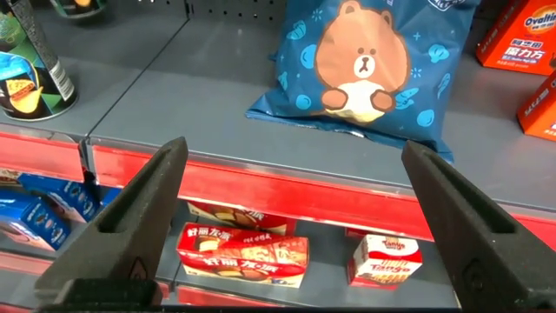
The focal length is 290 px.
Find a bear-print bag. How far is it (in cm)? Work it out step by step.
Position in the image: (369, 52)
Opposite edges: (280, 47), (452, 78)
Size in the image = √((452 - 280)² + (78 - 47)²) = 175 px
True size ≈ 16.8 cm
Depth = focal length × true size / size in the image = 290 × 16.8 / 175 = 27.8 cm
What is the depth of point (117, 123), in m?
0.290
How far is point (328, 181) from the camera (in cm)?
26.8
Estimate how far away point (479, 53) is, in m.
0.447
